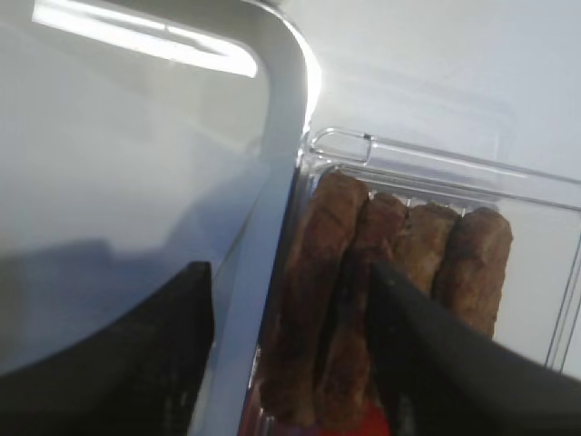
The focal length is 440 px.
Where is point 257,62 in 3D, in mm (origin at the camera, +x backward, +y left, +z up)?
(-181, 15, 58)

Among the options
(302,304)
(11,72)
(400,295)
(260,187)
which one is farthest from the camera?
(260,187)

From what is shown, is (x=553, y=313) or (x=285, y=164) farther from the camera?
(x=553, y=313)

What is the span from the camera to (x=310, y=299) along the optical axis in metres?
0.128

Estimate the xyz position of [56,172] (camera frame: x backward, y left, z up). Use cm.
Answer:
(-16.5, 8.7, 1.2)

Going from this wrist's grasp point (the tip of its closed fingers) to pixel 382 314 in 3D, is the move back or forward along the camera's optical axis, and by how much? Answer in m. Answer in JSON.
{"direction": "back", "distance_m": 0.018}

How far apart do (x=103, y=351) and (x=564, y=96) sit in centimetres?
25.7

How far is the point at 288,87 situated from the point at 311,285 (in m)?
0.087

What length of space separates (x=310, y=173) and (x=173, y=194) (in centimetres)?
5.9

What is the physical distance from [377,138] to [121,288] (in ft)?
0.419

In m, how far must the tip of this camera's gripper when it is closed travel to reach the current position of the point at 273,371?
0.025

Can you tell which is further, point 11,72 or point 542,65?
point 542,65

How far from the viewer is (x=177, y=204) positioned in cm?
18.1

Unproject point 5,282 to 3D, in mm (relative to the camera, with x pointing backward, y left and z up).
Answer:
(-166, 106, -29)

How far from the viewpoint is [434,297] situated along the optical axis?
165 mm

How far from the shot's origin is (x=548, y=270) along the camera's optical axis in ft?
0.847

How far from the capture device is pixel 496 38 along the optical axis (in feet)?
0.722

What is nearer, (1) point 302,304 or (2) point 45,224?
(1) point 302,304

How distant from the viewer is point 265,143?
187 millimetres

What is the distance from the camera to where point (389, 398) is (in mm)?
101

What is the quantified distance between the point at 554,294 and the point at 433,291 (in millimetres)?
143

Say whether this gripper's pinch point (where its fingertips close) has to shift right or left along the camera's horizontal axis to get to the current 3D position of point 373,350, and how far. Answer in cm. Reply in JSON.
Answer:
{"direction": "right", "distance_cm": 2.1}

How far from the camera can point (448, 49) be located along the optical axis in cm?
21.2

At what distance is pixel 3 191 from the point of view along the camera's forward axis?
0.527 ft

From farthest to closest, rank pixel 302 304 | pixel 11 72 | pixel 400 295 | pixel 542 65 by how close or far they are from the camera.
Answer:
pixel 542 65, pixel 11 72, pixel 302 304, pixel 400 295

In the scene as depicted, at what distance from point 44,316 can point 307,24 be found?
15.7 centimetres

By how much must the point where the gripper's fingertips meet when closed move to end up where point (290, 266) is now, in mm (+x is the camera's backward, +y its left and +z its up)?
(-9, 0, 7)
